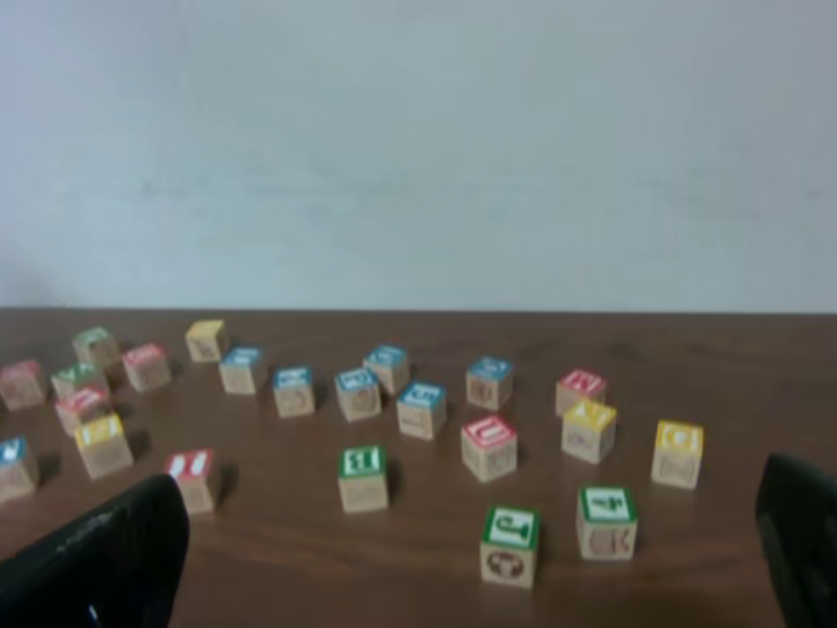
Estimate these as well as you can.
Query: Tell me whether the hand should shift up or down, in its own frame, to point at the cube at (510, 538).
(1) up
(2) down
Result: (2)
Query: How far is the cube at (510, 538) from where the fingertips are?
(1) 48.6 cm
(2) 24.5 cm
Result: (2)
